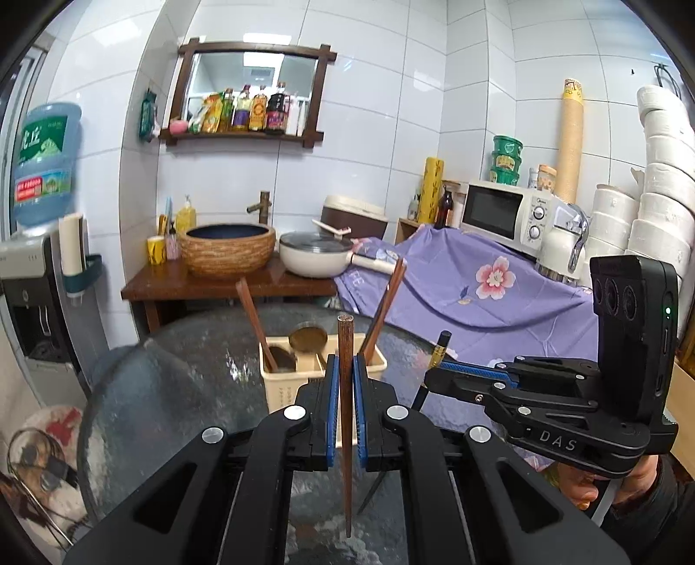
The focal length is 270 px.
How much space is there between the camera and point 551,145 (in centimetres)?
87.1

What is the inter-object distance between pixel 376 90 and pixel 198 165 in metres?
0.98

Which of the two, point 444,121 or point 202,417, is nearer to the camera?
point 202,417

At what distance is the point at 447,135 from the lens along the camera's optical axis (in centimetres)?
125.1

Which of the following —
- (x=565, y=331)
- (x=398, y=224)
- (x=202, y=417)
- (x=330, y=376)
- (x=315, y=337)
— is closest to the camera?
(x=330, y=376)

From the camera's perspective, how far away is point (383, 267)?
92.8 cm

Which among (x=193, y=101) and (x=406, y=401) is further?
(x=193, y=101)

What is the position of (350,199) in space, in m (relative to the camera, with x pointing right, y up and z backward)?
(0.014, 0.407, -1.124)

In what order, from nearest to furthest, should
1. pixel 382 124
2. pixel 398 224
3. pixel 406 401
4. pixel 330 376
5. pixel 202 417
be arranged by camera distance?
pixel 330 376
pixel 202 417
pixel 406 401
pixel 382 124
pixel 398 224

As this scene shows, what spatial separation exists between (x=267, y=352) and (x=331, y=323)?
397 mm

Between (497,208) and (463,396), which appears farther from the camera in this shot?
(497,208)

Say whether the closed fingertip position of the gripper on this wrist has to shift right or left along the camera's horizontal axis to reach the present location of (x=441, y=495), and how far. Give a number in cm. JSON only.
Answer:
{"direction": "right", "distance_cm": 2.2}

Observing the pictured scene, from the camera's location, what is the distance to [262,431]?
0.07m

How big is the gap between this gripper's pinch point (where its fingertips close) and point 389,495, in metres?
0.28

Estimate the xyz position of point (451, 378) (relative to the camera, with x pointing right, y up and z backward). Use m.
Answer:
(0.064, -0.053, -0.151)

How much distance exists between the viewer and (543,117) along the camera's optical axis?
2.807ft

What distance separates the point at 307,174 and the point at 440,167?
0.67 m

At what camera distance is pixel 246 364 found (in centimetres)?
49.1

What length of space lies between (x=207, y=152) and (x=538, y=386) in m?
1.34

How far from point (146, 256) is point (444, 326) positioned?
1227 mm

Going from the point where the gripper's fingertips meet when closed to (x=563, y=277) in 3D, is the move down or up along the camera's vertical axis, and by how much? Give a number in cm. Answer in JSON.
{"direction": "up", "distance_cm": 8.0}

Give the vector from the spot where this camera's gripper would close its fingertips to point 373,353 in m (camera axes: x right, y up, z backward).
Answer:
(0.033, -0.042, -0.198)

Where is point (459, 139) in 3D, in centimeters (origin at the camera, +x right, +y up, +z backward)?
(60.5, 82.1, -117.1)

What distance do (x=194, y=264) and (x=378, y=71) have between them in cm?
131.0

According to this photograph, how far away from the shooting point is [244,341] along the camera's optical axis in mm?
559

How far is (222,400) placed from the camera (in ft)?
1.28

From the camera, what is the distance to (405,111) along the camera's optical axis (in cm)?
119.9
